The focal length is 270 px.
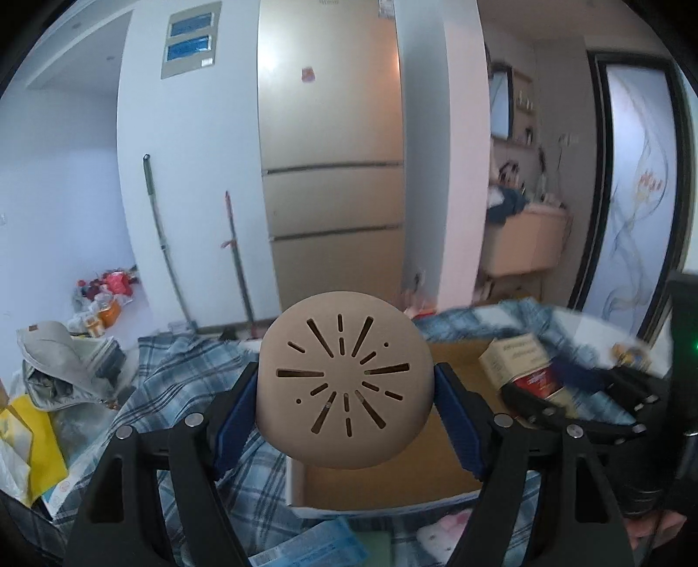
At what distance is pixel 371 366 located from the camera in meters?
0.106

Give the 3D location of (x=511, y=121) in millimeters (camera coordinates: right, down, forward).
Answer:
(1151, -1232, 1346)

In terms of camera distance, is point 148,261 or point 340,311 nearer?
point 340,311

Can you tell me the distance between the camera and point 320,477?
200 millimetres

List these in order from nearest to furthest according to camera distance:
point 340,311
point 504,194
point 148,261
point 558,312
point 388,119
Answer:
point 340,311 → point 558,312 → point 388,119 → point 504,194 → point 148,261

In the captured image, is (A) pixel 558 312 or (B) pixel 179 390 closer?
(B) pixel 179 390

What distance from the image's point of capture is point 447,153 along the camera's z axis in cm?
102.1

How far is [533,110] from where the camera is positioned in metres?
1.306

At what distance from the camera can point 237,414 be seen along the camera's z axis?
0.081m

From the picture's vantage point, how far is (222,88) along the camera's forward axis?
3.209ft

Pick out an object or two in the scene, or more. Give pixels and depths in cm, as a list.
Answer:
- carton [524,362]: 16.7 cm
- open cardboard box [371,502]: 17.2 cm

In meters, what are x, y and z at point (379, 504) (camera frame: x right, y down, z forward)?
(0.025, 0.171, 0.168)

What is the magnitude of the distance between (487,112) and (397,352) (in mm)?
1358

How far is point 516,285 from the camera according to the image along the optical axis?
201.2 centimetres

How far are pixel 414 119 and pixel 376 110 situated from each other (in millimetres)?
561

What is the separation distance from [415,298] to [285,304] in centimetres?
74.0

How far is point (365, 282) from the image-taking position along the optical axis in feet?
3.635

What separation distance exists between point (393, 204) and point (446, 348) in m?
0.790
